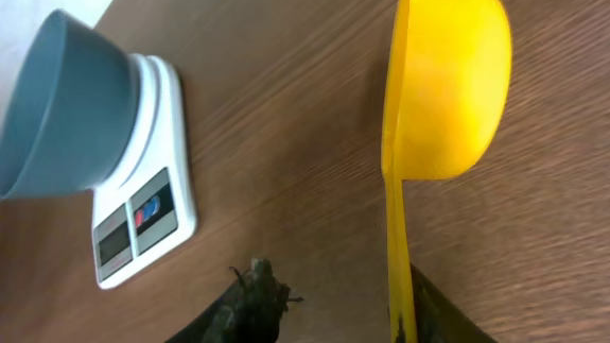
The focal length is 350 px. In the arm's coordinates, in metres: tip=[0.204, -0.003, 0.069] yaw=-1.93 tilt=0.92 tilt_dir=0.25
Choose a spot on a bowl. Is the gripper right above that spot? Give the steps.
Bowl: at (58, 109)
Where the gripper would land: (444, 268)
Gap right in the image: about -0.238 m
Gap up in the image: about 0.102 m
Image right, in the arm's axes = (cos(yaw), sin(yaw)) = (cos(-1.93), sin(-1.93)) = (-0.352, -0.936)
Image up, in the arm's axes = (-sin(yaw), cos(yaw)) = (0.936, -0.352)
Move = gap right * image right + gap up * image up = -0.238 * (-0.352, -0.936) + 0.102 * (0.936, -0.352) = (0.179, 0.187) m
New position = tip + move = (0.204, -0.003) + (0.179, 0.187) = (0.383, 0.184) m
Distance to move = sqrt(0.179^2 + 0.187^2) = 0.259 m
Lined up (within 0.02 m)? 0.259 >= 0.02, so no
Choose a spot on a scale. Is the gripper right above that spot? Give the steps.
Scale: at (159, 190)
Where the gripper would land: (444, 268)
Gap right in the image: about -0.233 m
Gap up in the image: about 0.054 m
Image right, in the arm's axes = (cos(yaw), sin(yaw)) = (cos(-1.93), sin(-1.93)) = (-0.352, -0.936)
Image up, in the arm's axes = (-sin(yaw), cos(yaw)) = (0.936, -0.352)
Move = gap right * image right + gap up * image up = -0.233 * (-0.352, -0.936) + 0.054 * (0.936, -0.352) = (0.133, 0.199) m
New position = tip + move = (0.204, -0.003) + (0.133, 0.199) = (0.337, 0.196) m
Distance to move = sqrt(0.133^2 + 0.199^2) = 0.239 m
Lined up (within 0.02 m)? 0.239 >= 0.02, so no
